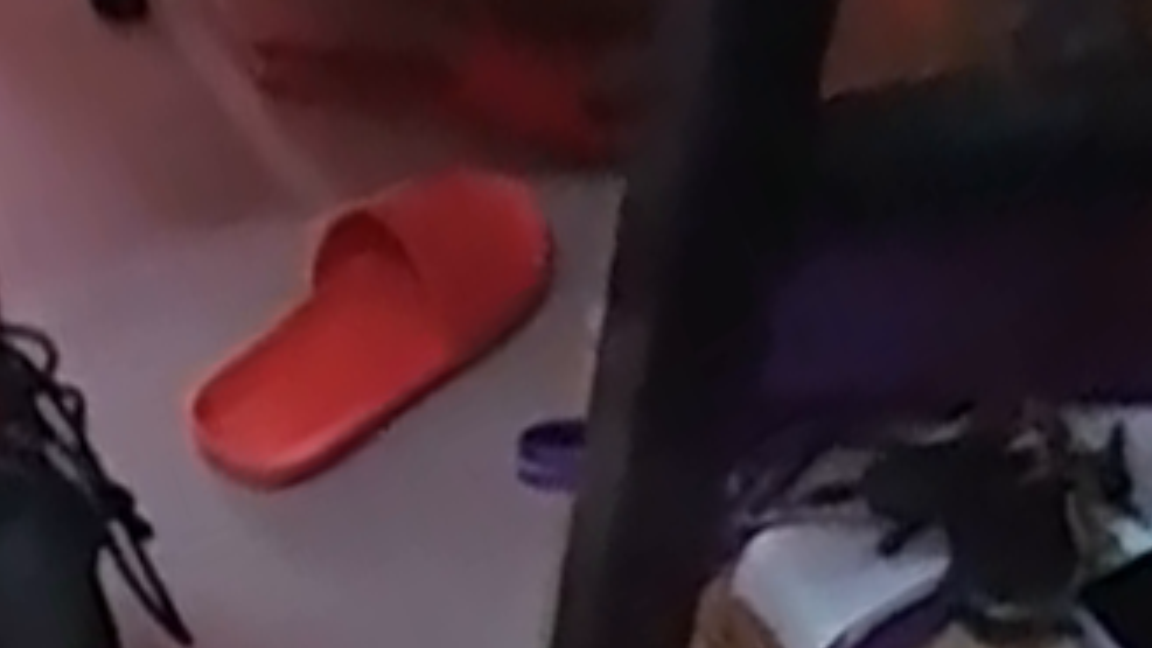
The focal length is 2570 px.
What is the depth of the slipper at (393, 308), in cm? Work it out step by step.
Opposite edges: (193, 439), (535, 196)
True size across the view ≈ 20.3 cm
Size in the image = sqrt((535 - 193)^2 + (439 - 196)^2) = 420 px
Depth = focal length * true size / size in the image = 2570 * 20.3 / 420 = 124.2 cm
